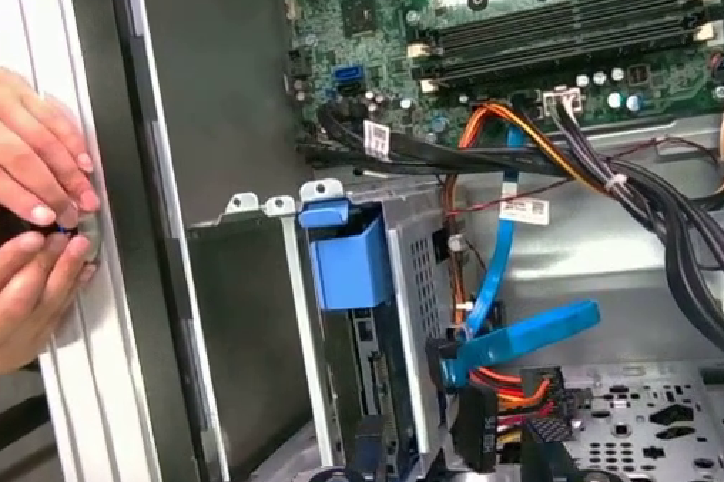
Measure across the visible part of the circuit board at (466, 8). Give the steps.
Physical size ≈ 24.3 cm
Edge pixels: (287, 8), (721, 8)
Size in the image = 721 - 287 = 434 px
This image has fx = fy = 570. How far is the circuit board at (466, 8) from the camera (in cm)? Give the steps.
Depth = focal length * physical size / size in the image = 570 * 24.3 / 434 = 31.9 cm
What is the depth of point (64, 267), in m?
0.411
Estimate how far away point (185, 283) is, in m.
0.216
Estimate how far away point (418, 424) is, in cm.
21.7
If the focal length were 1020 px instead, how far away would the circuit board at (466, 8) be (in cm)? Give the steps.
Depth = focal length * physical size / size in the image = 1020 * 24.3 / 434 = 57.1 cm
